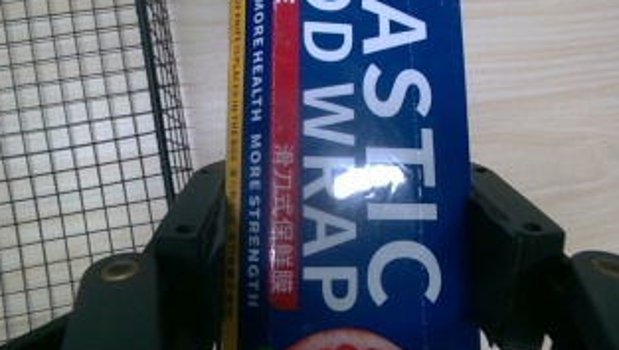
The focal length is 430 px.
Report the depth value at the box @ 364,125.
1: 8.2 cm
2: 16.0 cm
1: 8.2 cm
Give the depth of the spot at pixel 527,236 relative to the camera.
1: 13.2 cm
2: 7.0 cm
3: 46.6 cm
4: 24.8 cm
2: 7.0 cm
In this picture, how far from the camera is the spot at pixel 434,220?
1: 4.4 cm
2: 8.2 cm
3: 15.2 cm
2: 8.2 cm
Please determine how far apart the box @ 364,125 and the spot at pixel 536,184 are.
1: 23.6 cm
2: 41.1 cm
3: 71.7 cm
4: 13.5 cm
1: 23.6 cm
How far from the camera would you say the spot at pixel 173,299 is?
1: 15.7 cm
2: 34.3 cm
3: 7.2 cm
3: 7.2 cm
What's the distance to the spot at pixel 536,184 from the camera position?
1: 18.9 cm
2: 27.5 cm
2: 27.5 cm
